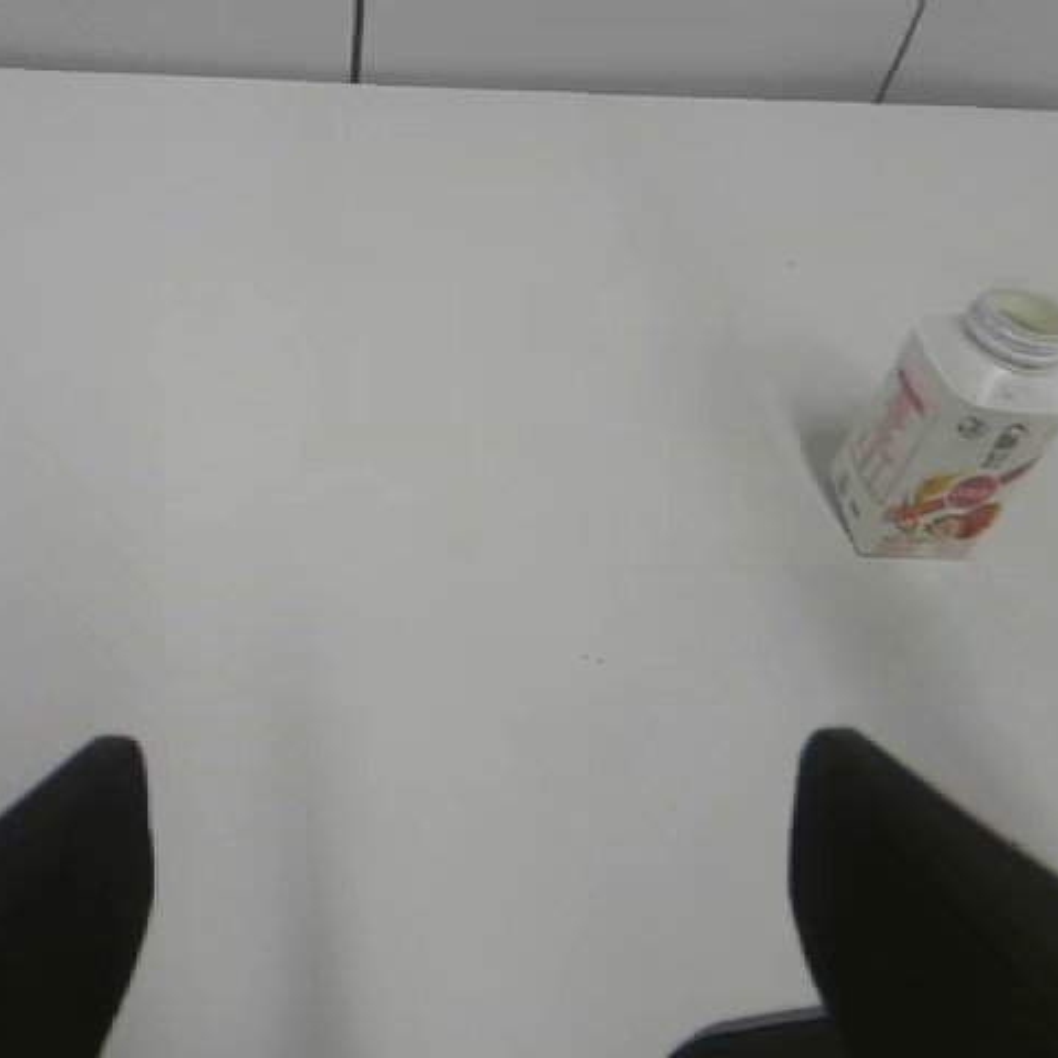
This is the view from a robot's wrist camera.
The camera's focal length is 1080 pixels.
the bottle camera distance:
414 mm
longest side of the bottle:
127 mm
